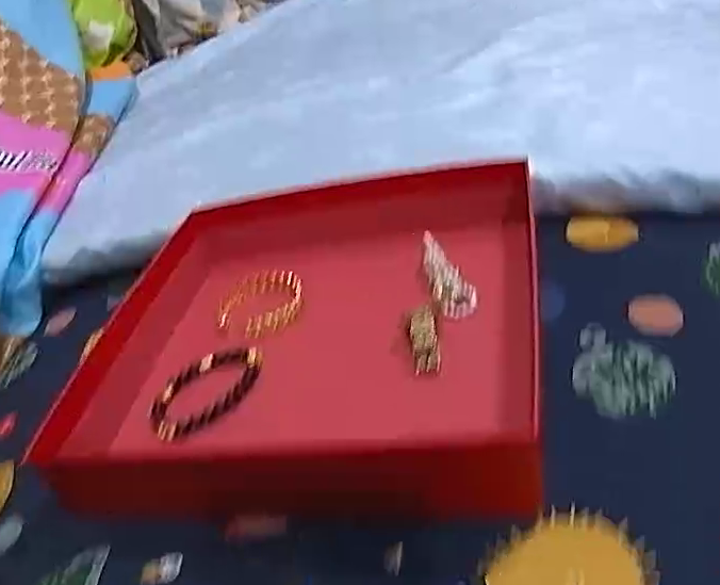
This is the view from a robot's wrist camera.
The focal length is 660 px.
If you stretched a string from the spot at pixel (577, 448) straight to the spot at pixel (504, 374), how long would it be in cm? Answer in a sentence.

distance from the spot at pixel (577, 448) to the spot at pixel (504, 374) is roughly 6.0 cm

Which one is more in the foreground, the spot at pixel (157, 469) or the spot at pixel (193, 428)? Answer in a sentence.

In the comparison between the spot at pixel (157, 469) and the spot at pixel (193, 428), the closer to the camera is the spot at pixel (157, 469).

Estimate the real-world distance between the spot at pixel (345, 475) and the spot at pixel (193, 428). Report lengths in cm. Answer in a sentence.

Between the spot at pixel (345, 475) and the spot at pixel (193, 428), the distance is 12.8 cm.

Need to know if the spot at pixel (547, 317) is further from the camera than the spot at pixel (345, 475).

Yes.

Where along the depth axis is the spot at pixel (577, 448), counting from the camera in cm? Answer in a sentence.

The depth at the spot at pixel (577, 448) is 27.0 cm.

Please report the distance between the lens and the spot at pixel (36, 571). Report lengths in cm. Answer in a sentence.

The estimated depth of the spot at pixel (36, 571) from the camera is 28.8 cm.

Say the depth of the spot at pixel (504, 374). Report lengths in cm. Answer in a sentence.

The distance from the camera to the spot at pixel (504, 374) is 31.9 cm.

